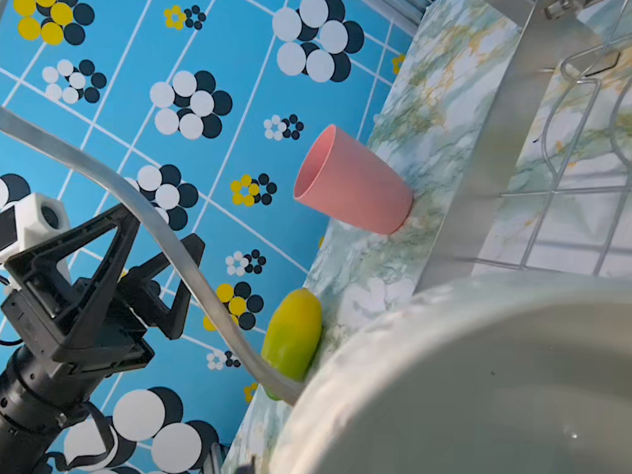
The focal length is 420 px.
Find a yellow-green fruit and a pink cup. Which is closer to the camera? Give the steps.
Yellow-green fruit: at (294, 331), depth ≈ 46.8 cm
Pink cup: at (353, 184), depth ≈ 40.0 cm
Compare the depths: 40.0 < 46.8
Closer to the camera: pink cup
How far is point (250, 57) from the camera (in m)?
0.647
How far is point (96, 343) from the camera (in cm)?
26.4
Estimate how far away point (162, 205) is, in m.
0.645
